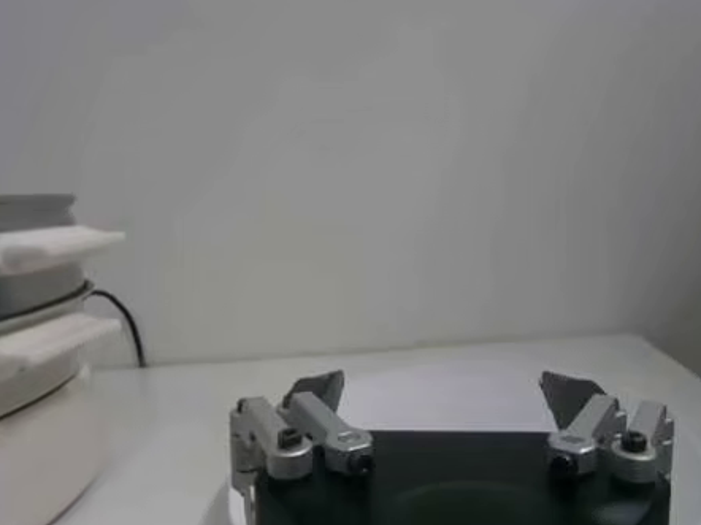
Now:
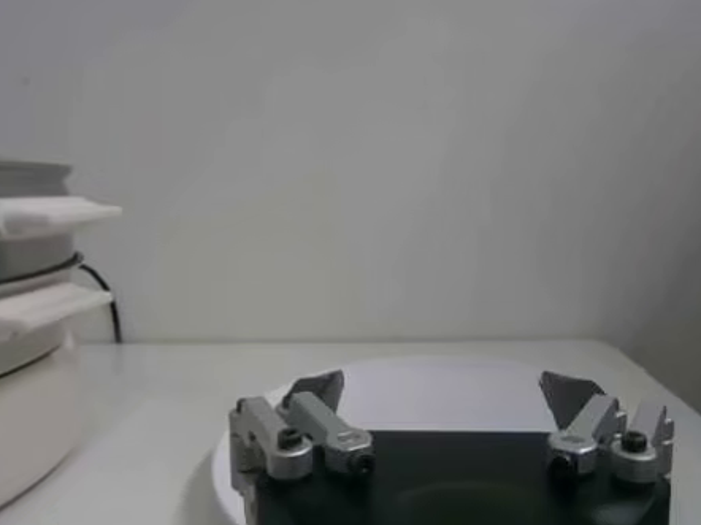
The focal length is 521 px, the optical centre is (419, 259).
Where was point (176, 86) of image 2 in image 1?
[181, 106]
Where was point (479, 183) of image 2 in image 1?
[492, 180]
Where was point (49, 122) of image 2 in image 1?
[61, 153]
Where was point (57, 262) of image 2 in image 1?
[65, 292]
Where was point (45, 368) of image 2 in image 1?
[59, 400]
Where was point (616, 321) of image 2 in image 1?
[645, 312]
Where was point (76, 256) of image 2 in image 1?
[86, 284]
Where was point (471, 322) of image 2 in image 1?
[494, 324]
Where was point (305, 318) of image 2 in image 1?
[324, 329]
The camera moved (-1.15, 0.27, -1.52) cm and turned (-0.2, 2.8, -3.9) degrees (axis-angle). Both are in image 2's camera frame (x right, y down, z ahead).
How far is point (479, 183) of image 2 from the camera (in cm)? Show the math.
Same point in image 1: (492, 180)
Lens distortion: small
Without the rotation = (492, 180) rotated by (0.2, -2.8, 3.9) degrees = (471, 183)
Shift in x = 471 - 479 = -8 px, too small to triangulate
Depth: about 66.0 cm
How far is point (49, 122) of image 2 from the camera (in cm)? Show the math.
Same point in image 1: (61, 153)
Lens distortion: small
Without the rotation = (61, 153) rotated by (0.2, -2.8, 3.9) degrees = (30, 121)
Shift in x = 30 - 49 = -19 px
Pixels from centre = 30 - 419 = -389 px
Depth = (focal length * move right - pixels from centre * move ahead) / shift = (521 * (-1.15) - (-389) * (-1.52)) / (-19) = (-599.15 - 591.28) / (-19) = -1190.43 / (-19) = 62.7 cm
